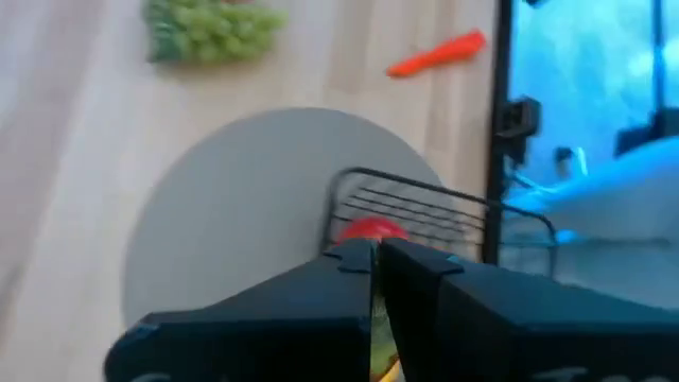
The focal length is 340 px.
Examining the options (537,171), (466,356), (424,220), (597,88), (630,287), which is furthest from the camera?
(597,88)

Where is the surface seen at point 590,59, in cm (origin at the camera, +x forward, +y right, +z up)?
(146.3, 107.1, 57.6)

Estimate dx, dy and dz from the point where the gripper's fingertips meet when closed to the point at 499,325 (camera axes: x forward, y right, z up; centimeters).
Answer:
(-7.1, 0.8, 0.4)

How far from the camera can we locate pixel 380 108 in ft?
1.415

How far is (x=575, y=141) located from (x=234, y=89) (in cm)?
147.0

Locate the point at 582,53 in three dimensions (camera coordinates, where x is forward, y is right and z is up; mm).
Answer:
(1454, 1032, 600)

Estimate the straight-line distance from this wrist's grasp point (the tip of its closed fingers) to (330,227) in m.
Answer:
0.282

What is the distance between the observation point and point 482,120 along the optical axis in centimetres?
47.4

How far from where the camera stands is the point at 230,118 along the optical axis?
0.376 meters

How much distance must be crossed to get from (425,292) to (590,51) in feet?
6.121

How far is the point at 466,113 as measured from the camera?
46.8cm

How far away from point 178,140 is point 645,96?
1.964 meters

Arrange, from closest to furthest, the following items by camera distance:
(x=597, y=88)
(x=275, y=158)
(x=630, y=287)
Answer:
(x=275, y=158) < (x=630, y=287) < (x=597, y=88)

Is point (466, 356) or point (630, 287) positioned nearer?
point (466, 356)

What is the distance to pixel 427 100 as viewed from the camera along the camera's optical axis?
1.485 ft

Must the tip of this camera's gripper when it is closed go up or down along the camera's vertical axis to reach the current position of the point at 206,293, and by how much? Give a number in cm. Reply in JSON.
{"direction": "down", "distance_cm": 8.1}

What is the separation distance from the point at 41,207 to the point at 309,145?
26.3 centimetres

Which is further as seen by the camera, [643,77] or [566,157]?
[643,77]

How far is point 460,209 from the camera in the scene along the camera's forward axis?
444mm

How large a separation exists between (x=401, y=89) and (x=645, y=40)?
184.6 cm

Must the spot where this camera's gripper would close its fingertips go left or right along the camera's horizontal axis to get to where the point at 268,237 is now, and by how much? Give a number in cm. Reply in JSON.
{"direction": "left", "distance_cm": 8.9}

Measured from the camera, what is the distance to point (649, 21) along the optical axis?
5.284ft

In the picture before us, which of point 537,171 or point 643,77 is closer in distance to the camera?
point 537,171

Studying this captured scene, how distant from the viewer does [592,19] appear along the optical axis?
4.922ft

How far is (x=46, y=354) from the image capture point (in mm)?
299

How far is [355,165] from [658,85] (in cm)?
186.2

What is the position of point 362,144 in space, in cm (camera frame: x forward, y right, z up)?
(41.7, 2.5, 5.9)
